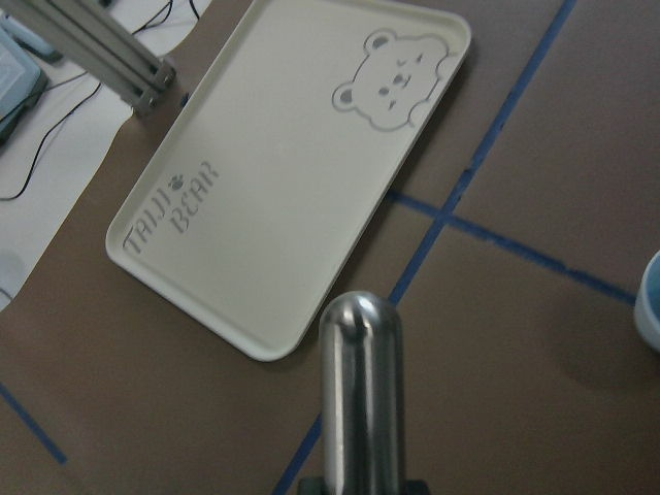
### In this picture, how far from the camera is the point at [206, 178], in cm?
54.0 cm

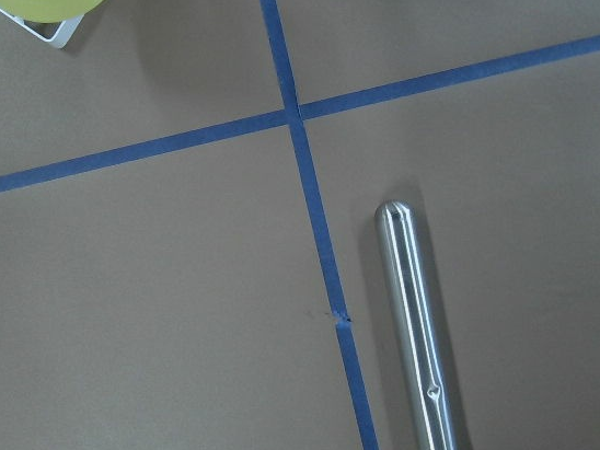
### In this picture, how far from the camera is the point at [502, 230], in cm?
33.0 cm

